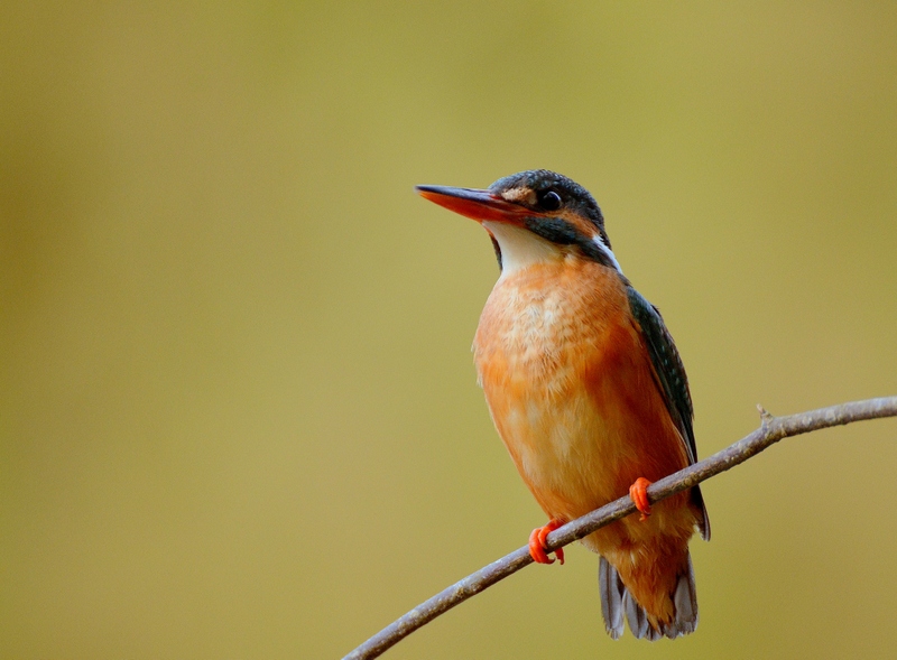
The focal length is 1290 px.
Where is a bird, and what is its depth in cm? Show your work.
Location: (588, 394)
Endpoints: (510, 176), (668, 637)
Apparent size = sqrt((668 - 510)^2 + (637 - 176)^2) = 487 px
Physical size ≈ 12.3 cm
Distance from the camera = focal length * physical size / apparent size = 1290 * 12.3 / 487 = 32.6 cm
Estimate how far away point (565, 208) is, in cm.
33.7
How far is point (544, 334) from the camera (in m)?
0.317
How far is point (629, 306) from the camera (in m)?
0.327
